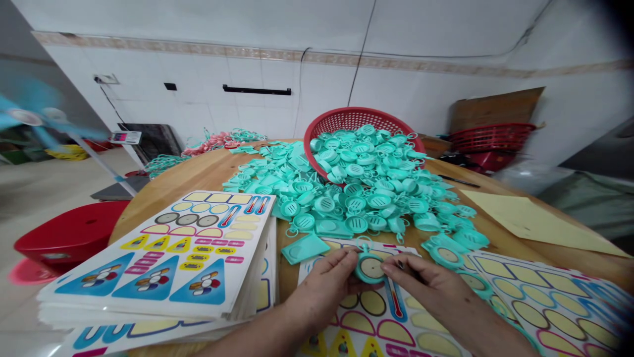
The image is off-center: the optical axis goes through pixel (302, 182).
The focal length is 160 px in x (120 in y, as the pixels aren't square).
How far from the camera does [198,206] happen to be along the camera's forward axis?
336 millimetres

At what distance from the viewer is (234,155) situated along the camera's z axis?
747 mm

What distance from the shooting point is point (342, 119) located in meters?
0.555

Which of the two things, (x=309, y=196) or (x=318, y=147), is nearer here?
(x=309, y=196)

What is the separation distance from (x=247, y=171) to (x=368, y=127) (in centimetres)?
46.0

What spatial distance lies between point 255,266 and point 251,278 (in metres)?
0.020

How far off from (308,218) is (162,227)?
276mm

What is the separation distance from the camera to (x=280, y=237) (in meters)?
0.331

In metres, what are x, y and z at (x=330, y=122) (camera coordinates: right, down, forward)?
(0.098, -0.279, 0.541)

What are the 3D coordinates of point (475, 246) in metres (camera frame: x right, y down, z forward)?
(0.370, 0.182, 0.331)

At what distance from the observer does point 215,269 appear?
0.708 feet

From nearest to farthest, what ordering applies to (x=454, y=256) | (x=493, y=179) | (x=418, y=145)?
(x=454, y=256), (x=418, y=145), (x=493, y=179)

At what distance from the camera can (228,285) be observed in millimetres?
197

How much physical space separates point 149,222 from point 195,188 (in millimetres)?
214

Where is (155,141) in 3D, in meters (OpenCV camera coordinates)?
(-1.414, -0.526, 1.488)

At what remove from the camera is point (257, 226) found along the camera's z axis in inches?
11.42

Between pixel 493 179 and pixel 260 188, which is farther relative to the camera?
pixel 493 179

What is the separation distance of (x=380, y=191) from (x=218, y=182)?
49.4cm

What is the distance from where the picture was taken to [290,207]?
0.379m

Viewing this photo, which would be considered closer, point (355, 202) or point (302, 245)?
point (302, 245)

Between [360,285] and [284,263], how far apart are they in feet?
0.422

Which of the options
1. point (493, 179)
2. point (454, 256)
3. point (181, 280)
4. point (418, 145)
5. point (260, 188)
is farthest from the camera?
point (493, 179)

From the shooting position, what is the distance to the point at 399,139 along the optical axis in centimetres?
51.6
